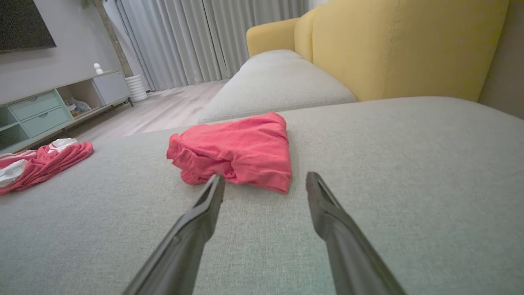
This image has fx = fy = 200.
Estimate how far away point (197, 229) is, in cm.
7.7
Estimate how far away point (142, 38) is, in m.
3.40
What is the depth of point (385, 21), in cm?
50.2
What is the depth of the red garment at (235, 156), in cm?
23.8
